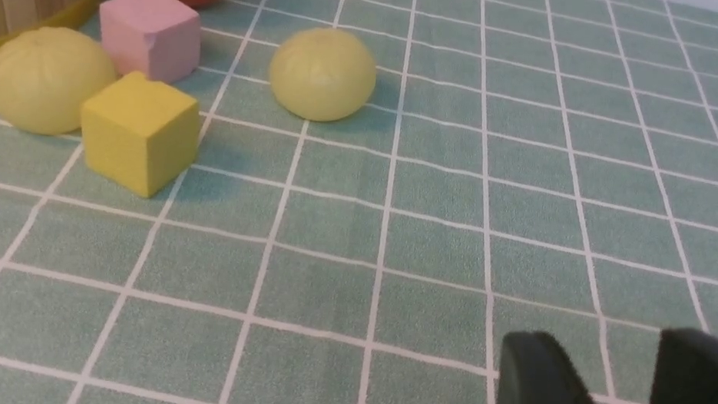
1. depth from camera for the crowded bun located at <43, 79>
Estimated at 30.6 cm.
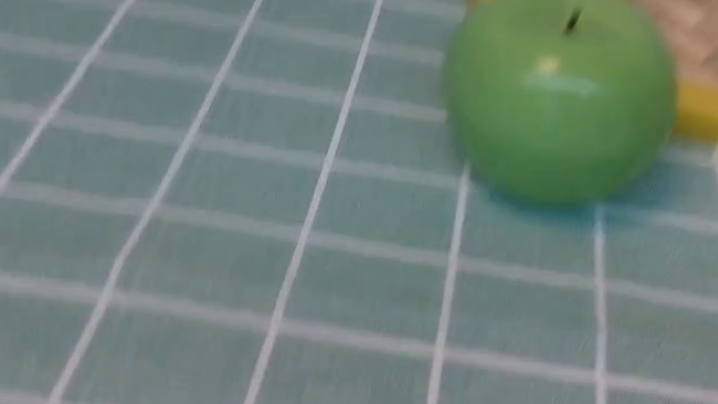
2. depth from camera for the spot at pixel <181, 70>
Estimated at 37.7 cm.
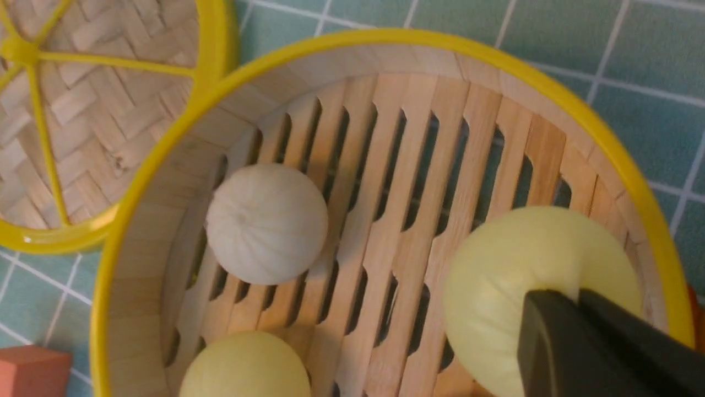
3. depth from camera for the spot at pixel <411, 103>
Estimated at 23.4 cm.
